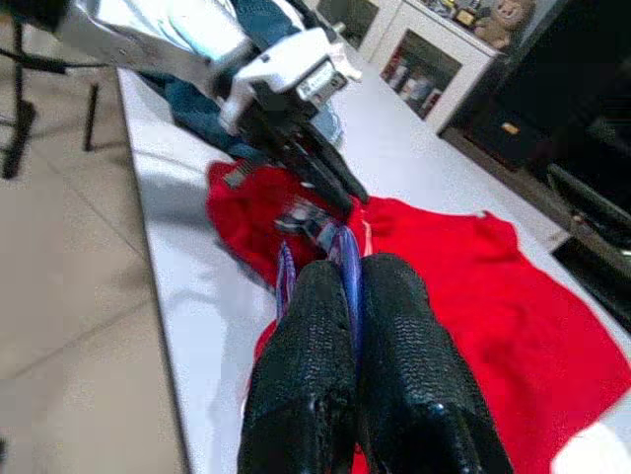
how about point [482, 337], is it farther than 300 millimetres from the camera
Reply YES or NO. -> YES.
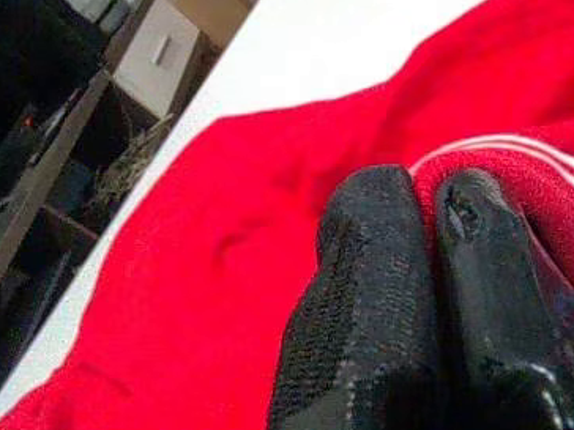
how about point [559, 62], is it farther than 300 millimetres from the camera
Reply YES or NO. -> NO.
